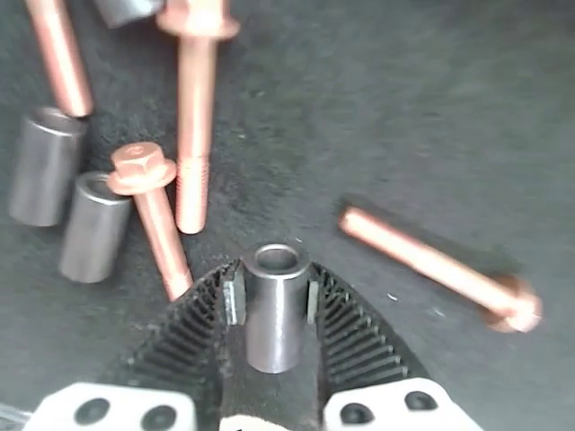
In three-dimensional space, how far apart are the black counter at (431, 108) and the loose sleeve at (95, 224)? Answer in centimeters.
It comes to 11.8cm.
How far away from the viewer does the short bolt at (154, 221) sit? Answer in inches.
5.6in, roughly.
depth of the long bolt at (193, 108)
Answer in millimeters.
Roughly 124mm.
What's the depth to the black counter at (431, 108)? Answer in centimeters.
13.4cm from the camera.
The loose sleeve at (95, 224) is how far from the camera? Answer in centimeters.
13.7cm.
